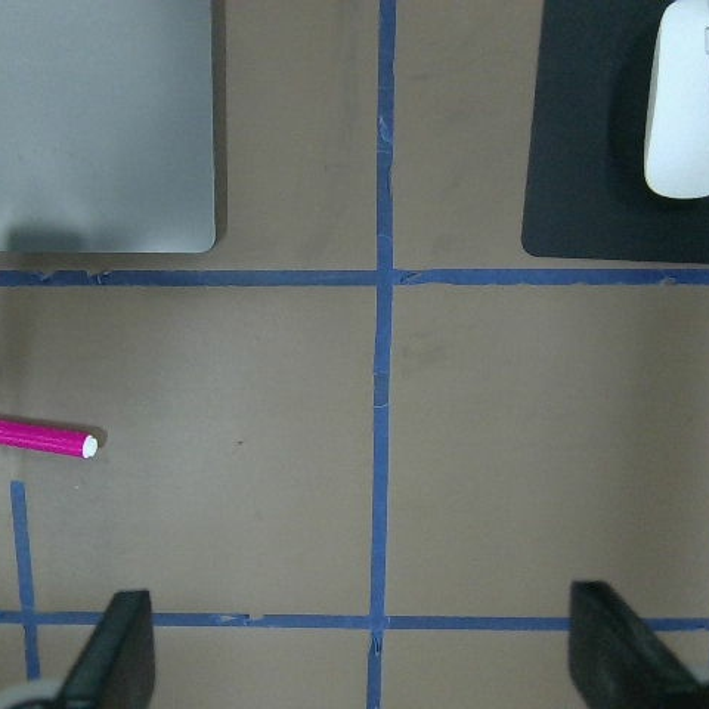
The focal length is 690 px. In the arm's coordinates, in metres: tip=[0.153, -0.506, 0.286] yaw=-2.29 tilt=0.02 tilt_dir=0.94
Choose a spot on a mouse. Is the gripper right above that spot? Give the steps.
Mouse: pixel (705, 70)
Going straight down, the gripper lands at: (335, 392)
Gap right in the image ≈ 0.215 m
Gap up in the image ≈ 0.187 m
Image right, in the arm's axes = (cos(yaw), sin(yaw)) = (cos(-2.29), sin(-2.29)) = (-0.659, -0.752)
Image up, in the arm's axes = (-sin(yaw), cos(yaw)) = (0.752, -0.659)
Move = gap right × image right + gap up × image up = 0.215 × (-0.659, -0.752) + 0.187 × (0.752, -0.659) = (-0.001, -0.285) m
Goal = tip + move = (0.153, -0.506) + (-0.001, -0.285) = (0.152, -0.791) m
Length of the move = √((-0.001)² + (-0.285)²) = 0.285 m
Lined up (within 0.02 m)? 0.285 ≥ 0.02, so no
